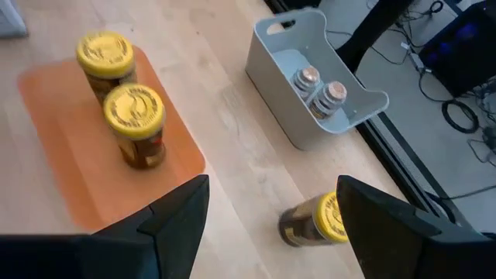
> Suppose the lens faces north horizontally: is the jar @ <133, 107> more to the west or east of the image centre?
West
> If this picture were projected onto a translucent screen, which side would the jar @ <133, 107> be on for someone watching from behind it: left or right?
Right
